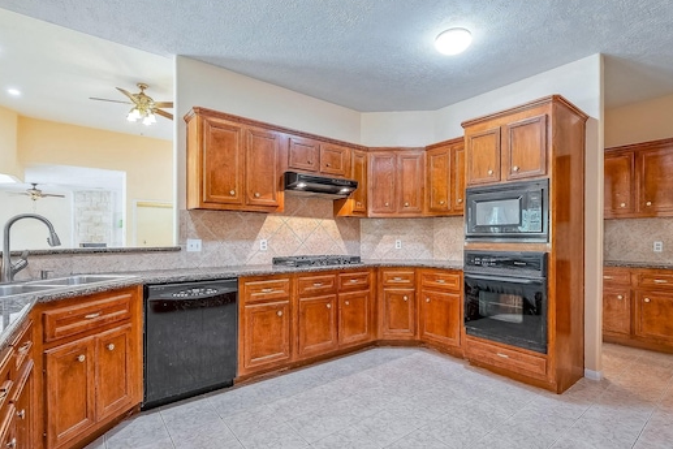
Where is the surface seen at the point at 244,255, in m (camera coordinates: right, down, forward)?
(-0.92, 0.32, 3.58)

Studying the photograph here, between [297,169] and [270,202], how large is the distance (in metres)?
0.48

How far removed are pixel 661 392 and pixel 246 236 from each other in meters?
3.77

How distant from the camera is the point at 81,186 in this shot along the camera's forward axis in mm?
7580

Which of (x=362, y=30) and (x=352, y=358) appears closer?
(x=362, y=30)

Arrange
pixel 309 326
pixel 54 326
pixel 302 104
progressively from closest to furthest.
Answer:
pixel 54 326 → pixel 309 326 → pixel 302 104

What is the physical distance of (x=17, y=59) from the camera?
3646mm

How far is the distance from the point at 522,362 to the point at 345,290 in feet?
5.48

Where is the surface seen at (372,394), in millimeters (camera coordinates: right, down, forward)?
(284, 1305, 2604)

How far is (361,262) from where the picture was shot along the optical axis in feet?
12.9

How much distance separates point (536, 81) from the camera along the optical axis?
131 inches

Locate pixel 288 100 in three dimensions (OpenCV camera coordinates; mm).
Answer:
(-510, -1341, 3905)

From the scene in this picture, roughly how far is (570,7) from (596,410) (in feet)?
9.18

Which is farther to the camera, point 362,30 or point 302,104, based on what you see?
point 302,104

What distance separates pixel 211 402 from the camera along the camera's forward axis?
101 inches

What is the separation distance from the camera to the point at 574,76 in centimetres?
306

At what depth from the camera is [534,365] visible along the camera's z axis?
2618 millimetres

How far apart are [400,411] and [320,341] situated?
1116mm

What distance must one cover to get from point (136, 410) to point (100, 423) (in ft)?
1.10

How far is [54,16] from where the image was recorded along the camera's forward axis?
2709 mm

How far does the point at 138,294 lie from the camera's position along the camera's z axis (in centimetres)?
240

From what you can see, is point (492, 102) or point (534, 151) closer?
point (534, 151)

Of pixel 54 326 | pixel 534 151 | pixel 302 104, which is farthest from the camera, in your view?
pixel 302 104
